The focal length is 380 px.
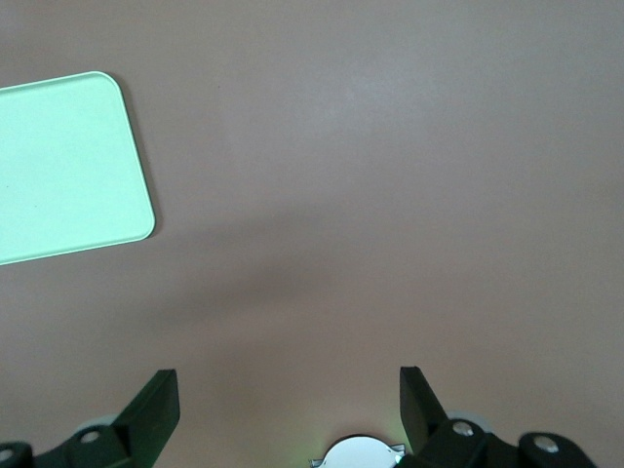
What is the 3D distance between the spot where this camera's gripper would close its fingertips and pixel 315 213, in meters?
0.467

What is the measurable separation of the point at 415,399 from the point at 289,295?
0.537m

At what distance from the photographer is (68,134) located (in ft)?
1.928

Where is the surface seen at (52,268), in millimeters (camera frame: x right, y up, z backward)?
(-449, -57, -640)

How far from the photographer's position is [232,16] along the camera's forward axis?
0.555 metres

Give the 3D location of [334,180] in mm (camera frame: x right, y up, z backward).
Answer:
(33, 88, -609)

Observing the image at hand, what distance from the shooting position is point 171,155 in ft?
1.969

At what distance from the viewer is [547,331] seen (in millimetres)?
668

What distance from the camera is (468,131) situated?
0.592 metres

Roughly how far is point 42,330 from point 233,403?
0.365 metres

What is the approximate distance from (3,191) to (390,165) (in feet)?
2.054

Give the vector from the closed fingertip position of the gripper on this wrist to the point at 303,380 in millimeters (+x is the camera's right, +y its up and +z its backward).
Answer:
(-9, -206, -525)

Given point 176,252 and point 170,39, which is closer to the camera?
point 170,39

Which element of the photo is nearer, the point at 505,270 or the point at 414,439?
the point at 414,439

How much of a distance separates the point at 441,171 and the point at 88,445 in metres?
0.593

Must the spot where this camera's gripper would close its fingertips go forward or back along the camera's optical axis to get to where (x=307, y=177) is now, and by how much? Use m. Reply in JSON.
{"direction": "forward", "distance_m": 0.445}

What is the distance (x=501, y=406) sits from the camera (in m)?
0.702

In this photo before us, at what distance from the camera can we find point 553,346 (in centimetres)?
67.5

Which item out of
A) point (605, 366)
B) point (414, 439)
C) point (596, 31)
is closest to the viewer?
point (414, 439)

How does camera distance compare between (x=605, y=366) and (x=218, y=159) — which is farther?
(x=605, y=366)

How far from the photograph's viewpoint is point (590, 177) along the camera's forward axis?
608 mm

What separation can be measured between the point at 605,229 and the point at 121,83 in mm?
820

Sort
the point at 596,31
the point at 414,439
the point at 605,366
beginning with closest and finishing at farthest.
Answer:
the point at 414,439
the point at 596,31
the point at 605,366

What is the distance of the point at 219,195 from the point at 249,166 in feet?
0.223

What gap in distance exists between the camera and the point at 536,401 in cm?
70.0

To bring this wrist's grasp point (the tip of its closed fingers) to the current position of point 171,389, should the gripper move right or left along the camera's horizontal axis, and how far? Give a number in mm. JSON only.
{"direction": "left", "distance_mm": 43}

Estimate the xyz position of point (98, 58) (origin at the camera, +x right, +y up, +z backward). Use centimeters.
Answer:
(-32.7, 26.8, -56.7)
